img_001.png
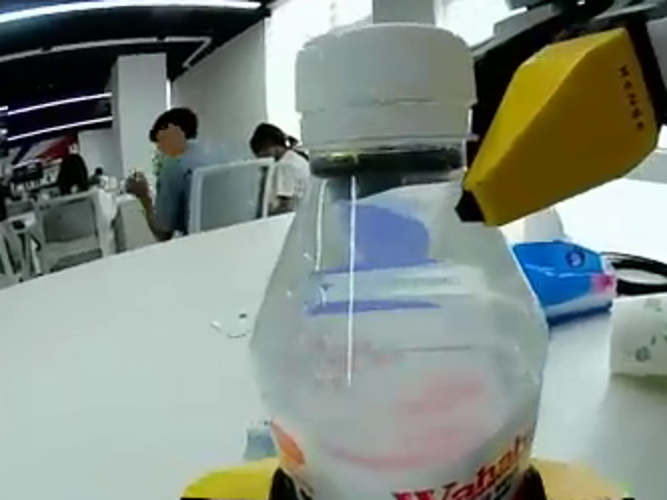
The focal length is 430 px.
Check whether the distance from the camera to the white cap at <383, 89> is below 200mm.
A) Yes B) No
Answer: A
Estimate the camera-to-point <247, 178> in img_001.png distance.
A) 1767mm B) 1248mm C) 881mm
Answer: A
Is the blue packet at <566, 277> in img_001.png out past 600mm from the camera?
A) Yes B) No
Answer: B
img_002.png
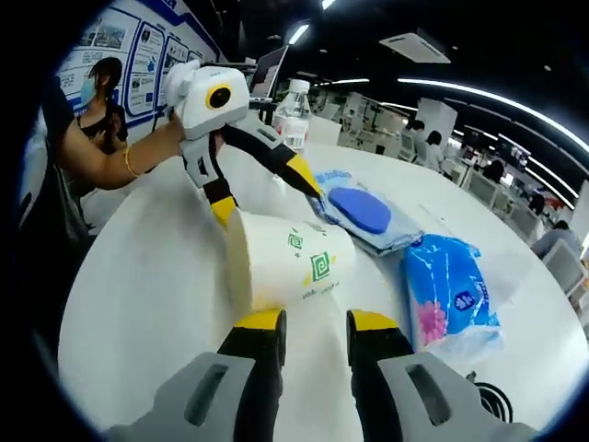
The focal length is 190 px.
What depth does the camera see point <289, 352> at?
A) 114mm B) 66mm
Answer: A
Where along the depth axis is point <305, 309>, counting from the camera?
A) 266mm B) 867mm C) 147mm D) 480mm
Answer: C
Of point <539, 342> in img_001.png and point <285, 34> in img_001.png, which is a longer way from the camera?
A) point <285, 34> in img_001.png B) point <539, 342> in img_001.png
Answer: A
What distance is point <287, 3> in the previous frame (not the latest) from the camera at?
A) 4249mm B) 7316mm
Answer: A
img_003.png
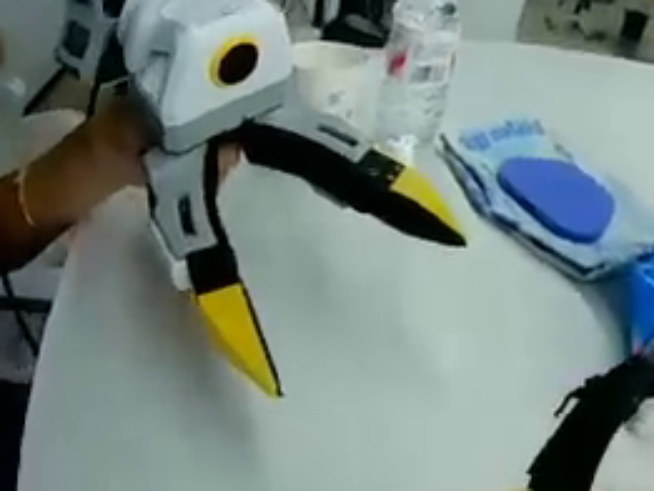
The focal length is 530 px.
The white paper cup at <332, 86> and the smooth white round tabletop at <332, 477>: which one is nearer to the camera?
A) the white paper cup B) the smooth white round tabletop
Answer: B
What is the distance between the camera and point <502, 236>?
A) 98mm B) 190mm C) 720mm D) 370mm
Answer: D
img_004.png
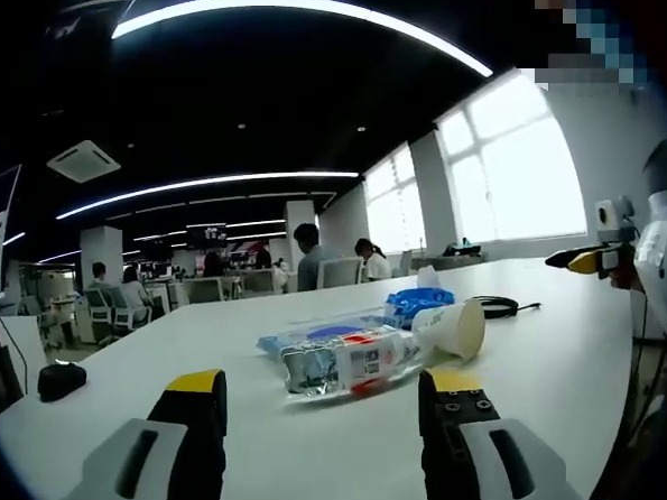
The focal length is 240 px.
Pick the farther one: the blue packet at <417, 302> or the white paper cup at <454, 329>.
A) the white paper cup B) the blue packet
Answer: B
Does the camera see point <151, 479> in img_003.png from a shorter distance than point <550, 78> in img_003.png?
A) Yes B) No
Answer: A
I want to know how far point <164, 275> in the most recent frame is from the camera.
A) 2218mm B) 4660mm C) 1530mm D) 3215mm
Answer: D
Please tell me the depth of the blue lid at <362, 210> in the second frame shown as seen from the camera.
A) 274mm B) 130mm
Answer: A
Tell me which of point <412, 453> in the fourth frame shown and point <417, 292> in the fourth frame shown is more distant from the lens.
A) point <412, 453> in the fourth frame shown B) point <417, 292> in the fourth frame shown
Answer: B
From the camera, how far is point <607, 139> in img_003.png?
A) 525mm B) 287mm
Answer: A
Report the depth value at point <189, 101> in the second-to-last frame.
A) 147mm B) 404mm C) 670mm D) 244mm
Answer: D
